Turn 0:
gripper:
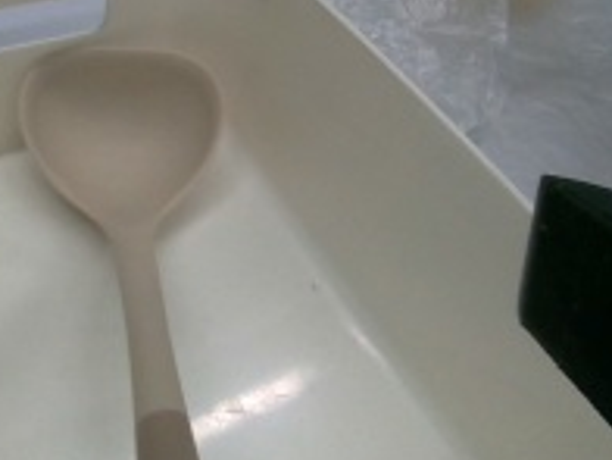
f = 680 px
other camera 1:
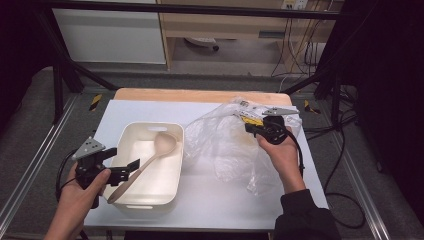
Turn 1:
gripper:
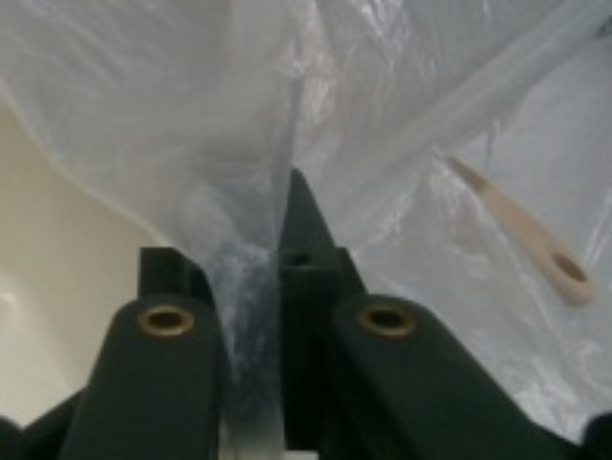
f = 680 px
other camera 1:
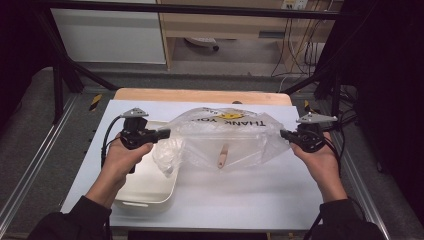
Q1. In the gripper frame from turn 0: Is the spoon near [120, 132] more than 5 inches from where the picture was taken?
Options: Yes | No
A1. Yes

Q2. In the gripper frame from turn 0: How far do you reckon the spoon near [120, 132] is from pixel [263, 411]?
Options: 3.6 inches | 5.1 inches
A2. 5.1 inches

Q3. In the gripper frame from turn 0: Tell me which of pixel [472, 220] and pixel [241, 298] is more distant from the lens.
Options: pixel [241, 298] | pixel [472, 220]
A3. pixel [241, 298]

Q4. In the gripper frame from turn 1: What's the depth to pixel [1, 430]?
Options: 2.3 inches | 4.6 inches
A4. 2.3 inches

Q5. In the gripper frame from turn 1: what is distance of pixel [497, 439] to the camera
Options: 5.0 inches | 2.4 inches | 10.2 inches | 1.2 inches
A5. 2.4 inches

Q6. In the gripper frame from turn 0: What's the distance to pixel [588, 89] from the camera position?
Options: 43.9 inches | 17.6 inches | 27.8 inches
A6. 17.6 inches

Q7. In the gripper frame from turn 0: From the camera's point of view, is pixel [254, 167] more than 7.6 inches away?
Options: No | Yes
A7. Yes

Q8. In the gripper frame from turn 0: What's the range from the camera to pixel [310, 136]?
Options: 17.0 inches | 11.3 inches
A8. 11.3 inches

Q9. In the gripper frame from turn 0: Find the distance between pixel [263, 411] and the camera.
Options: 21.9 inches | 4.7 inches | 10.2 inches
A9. 10.2 inches

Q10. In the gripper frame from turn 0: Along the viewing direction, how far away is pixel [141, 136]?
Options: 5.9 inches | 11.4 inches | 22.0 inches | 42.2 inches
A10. 11.4 inches

